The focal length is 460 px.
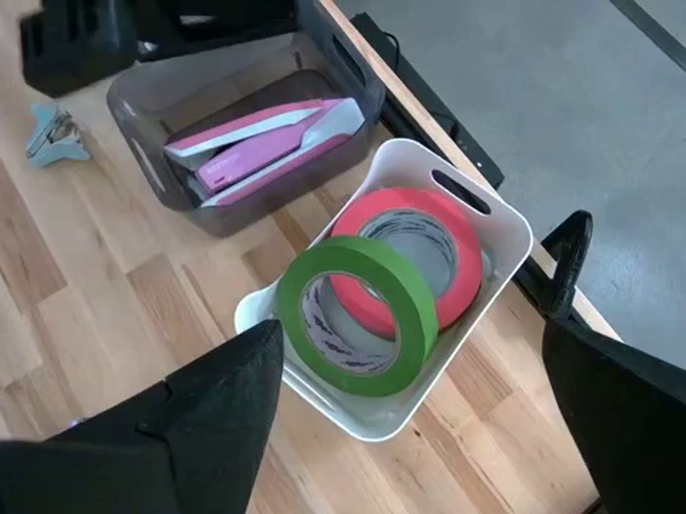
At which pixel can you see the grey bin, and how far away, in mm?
[146,106], 427 mm

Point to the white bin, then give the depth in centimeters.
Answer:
(492, 214), 35.5 centimeters

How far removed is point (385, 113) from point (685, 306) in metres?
1.24

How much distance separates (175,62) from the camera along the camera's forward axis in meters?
0.41

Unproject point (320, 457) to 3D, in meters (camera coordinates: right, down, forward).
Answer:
(-0.017, 0.160, 0.370)

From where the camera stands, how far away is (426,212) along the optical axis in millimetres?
370

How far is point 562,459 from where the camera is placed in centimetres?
35.8

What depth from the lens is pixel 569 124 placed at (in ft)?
4.67

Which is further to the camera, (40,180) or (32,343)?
(40,180)

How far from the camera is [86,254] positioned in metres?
0.43

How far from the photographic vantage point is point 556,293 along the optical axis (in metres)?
0.36

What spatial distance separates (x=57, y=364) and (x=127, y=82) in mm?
241

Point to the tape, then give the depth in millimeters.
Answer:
[372, 310], 345 millimeters

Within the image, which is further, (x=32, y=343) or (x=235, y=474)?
(x=32, y=343)

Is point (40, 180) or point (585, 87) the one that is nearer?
point (40, 180)

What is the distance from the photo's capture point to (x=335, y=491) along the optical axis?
362 millimetres

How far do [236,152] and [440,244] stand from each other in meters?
0.20

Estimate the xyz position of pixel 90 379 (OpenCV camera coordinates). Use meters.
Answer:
(-0.208, 0.101, 0.397)

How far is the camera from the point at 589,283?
1.25 m

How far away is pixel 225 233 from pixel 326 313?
4.94 inches
